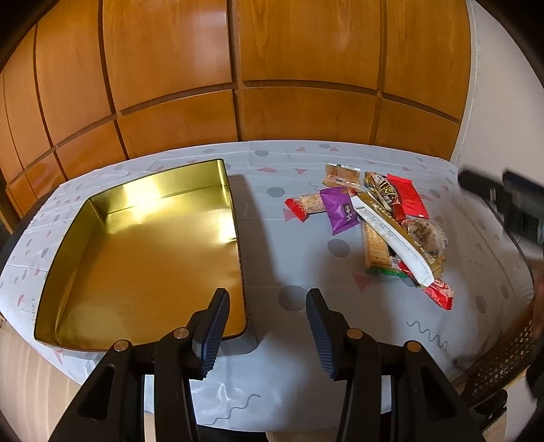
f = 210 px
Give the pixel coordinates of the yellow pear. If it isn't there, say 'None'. None
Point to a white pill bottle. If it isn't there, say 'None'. None
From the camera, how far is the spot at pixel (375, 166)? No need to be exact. 0.42m
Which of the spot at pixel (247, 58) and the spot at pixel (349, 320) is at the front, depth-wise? the spot at pixel (349, 320)
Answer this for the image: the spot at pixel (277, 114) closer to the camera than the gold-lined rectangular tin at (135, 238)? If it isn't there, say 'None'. no
